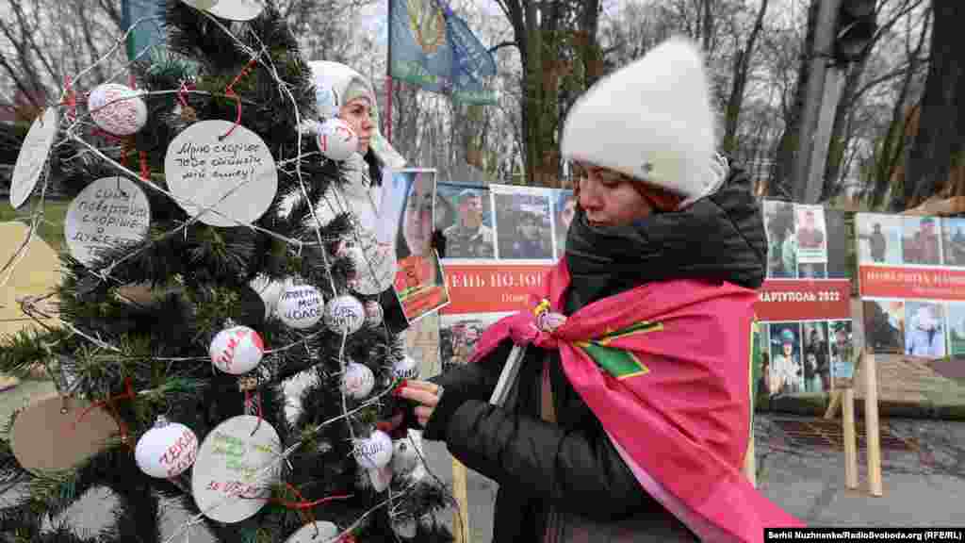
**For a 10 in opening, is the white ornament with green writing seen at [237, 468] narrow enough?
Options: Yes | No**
Yes

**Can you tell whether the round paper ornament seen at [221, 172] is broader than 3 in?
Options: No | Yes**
Yes

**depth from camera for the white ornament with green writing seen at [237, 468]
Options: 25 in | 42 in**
42 in

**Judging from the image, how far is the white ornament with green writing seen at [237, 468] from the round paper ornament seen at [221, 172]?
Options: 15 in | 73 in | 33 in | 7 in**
15 in

